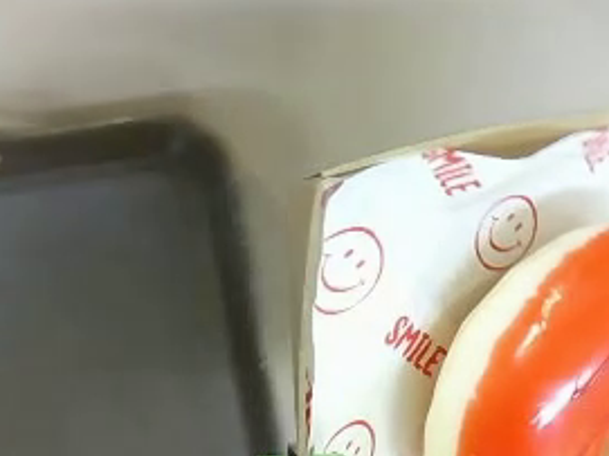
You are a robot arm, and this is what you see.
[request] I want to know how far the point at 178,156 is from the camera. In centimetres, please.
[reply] 33 centimetres
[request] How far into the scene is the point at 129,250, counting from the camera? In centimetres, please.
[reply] 34 centimetres
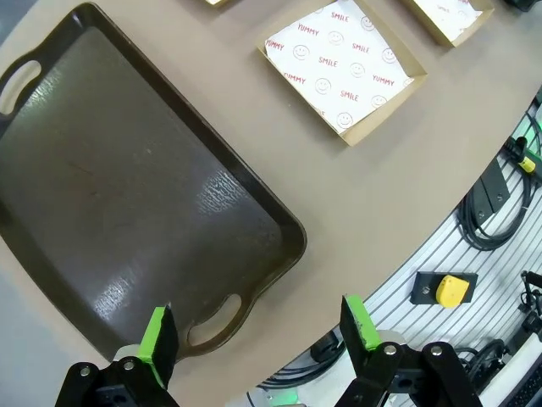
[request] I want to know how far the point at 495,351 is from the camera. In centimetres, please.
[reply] 51 centimetres
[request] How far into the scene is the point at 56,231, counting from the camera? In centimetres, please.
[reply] 31 centimetres
